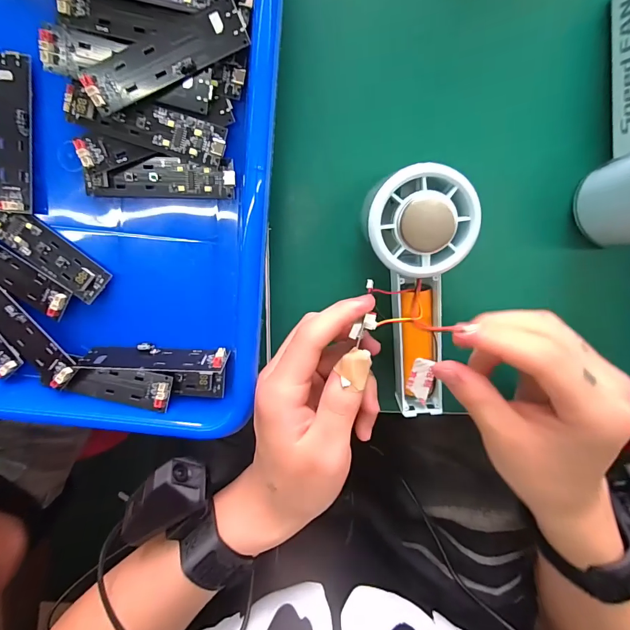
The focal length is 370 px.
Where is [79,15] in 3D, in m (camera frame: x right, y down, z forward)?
(-0.125, -0.160, 0.189)

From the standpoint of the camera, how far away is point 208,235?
0.772 ft

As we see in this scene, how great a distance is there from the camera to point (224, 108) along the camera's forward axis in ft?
0.694

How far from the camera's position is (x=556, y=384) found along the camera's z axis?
174 mm

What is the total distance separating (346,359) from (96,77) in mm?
204

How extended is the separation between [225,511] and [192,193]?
20.6 centimetres

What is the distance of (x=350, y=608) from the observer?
0.275 m

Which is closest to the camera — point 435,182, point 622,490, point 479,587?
point 435,182

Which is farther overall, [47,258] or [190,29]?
[47,258]

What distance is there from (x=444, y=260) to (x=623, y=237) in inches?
4.62

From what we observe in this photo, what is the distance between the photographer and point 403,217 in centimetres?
18.8

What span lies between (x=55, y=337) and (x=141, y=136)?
0.456 ft

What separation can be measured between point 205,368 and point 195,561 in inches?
4.79

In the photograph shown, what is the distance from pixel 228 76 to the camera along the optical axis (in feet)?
0.677

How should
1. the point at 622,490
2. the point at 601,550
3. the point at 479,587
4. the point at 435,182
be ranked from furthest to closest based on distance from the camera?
the point at 479,587
the point at 622,490
the point at 601,550
the point at 435,182

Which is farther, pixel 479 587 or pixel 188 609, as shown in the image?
pixel 479 587

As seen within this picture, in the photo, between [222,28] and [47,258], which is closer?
[222,28]

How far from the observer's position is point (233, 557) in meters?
0.243

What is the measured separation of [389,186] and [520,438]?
0.482ft

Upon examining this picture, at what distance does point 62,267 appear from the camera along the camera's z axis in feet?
0.768

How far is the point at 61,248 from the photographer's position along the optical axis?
0.769 feet

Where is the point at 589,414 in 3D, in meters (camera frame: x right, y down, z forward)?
(0.126, 0.045, 0.173)

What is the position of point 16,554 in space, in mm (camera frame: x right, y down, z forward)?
(-283, 226, 367)
